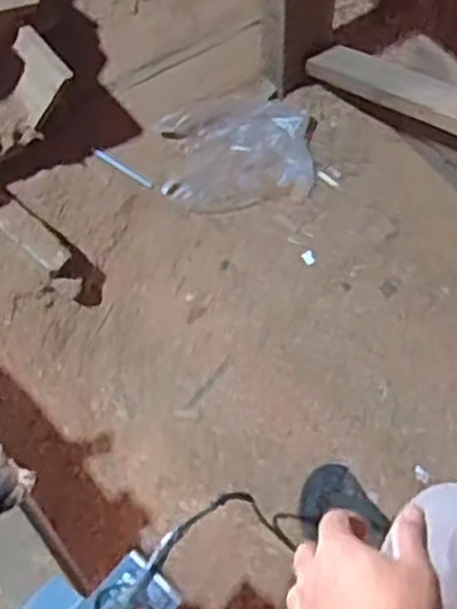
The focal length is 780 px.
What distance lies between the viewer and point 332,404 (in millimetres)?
1328

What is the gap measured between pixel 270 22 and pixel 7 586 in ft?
3.00

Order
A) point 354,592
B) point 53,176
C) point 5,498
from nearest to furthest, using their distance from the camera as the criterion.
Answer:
point 354,592, point 5,498, point 53,176

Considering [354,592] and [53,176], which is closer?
[354,592]

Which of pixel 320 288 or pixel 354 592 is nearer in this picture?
pixel 354 592

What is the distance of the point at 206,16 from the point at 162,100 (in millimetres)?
167

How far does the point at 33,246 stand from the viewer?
122.6 cm

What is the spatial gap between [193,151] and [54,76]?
0.34m

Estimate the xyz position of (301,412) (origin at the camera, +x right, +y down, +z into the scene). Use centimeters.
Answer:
(11.8, 16.7, 132.8)

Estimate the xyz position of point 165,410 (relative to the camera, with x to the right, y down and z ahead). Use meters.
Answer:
(-0.102, 0.165, 1.340)

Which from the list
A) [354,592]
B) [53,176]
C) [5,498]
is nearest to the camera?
[354,592]

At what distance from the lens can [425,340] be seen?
1325 mm

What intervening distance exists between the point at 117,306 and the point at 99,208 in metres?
0.17

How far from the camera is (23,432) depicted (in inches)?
50.97

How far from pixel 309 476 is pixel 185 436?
0.674 ft

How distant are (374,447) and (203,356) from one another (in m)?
0.31

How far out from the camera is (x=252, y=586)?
125.9 cm

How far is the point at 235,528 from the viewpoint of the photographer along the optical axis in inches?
49.41

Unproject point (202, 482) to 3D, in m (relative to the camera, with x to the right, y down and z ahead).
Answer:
(-0.040, 0.269, 1.304)

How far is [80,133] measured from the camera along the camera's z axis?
1.33 metres

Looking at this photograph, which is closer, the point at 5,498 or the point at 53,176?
the point at 5,498

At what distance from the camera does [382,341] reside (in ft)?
4.38

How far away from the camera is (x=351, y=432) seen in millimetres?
1308
